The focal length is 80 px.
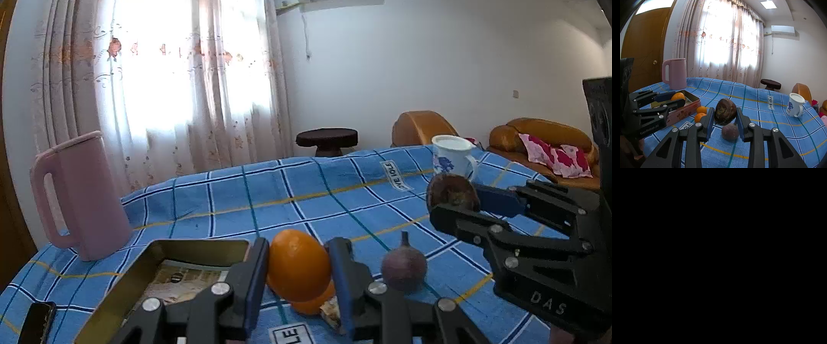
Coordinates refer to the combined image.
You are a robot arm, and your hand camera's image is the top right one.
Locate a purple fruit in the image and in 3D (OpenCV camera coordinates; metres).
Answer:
[729, 131], at (0.015, 0.106, 0.178)

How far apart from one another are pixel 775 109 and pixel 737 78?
1.483 m

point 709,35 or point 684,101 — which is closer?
point 684,101

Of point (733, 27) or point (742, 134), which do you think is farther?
point (733, 27)

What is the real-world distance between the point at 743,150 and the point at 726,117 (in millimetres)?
140

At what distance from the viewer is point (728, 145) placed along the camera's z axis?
0.565 feet

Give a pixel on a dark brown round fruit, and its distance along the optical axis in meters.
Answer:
(725, 113), 0.104 meters

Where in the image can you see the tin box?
[684,107]

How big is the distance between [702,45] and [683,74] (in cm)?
80.2

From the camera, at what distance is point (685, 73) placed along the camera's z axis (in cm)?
51.5

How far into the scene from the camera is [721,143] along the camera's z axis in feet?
0.581

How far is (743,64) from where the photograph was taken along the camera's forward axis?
1.780m

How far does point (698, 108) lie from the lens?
0.275 metres

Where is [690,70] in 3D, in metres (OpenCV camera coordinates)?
(-0.516, -0.283, 1.100)

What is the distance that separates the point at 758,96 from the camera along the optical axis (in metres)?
0.415

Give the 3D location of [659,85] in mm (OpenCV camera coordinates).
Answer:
(-492, -29, 454)

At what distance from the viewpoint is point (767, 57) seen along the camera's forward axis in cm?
217.5

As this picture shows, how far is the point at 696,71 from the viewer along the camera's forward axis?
1.147 metres

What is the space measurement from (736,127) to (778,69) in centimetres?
250.9

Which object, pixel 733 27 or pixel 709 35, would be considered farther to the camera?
pixel 733 27
